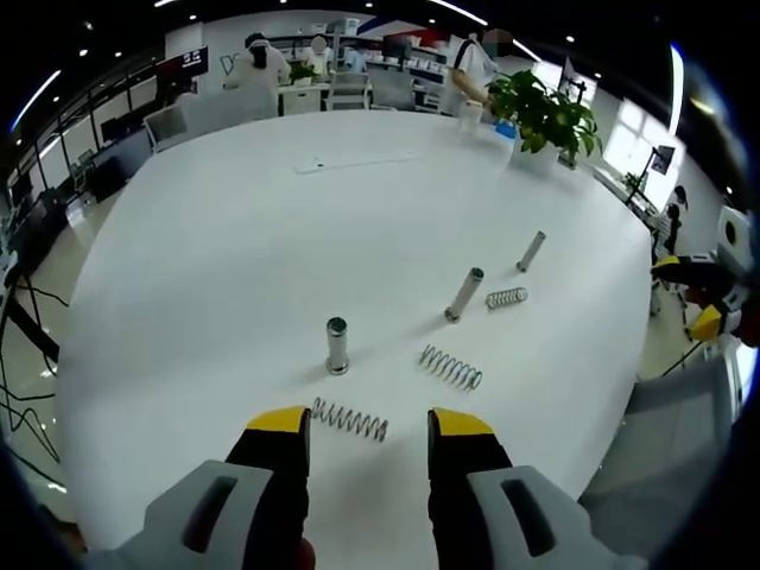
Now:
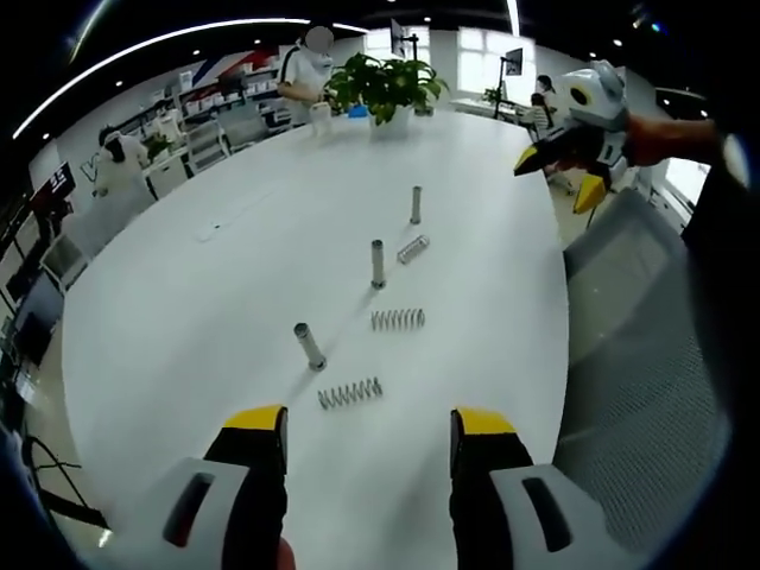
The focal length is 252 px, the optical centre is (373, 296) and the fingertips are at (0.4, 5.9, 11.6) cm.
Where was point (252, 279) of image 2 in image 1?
[324, 238]
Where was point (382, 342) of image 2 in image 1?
[419, 383]
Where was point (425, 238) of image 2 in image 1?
[524, 292]
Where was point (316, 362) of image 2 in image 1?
[335, 364]
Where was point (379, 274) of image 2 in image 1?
[459, 307]
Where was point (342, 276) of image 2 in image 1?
[418, 287]
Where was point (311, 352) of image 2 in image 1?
[336, 352]
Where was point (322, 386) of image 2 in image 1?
[327, 393]
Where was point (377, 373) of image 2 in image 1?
[390, 416]
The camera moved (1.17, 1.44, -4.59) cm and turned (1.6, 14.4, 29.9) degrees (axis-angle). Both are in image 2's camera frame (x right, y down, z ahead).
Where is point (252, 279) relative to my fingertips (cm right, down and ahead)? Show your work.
Match in image 1: (324, 238)
Lens distortion: too large to triangulate
Depth by eye ~ 30.2 cm
Right of the camera ~ -15.8 cm
Down from the camera ~ -2.2 cm
From the fingertips = (right, down, depth) - fingertips = (-15.8, -2.2, 30.2) - (0.4, 5.9, 11.6) = (-16.2, -8.1, 18.6) cm
Between the fingers? no
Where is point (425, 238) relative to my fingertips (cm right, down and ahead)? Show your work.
Match in image 1: (524, 292)
Lens distortion: too large to triangulate
Depth by eye ~ 32.1 cm
Right of the camera ~ 6.9 cm
Down from the camera ~ -7.7 cm
From the fingertips = (right, down, depth) - fingertips = (6.9, -7.7, 32.1) - (0.4, 5.9, 11.6) = (6.5, -13.6, 20.5) cm
Between the fingers? no
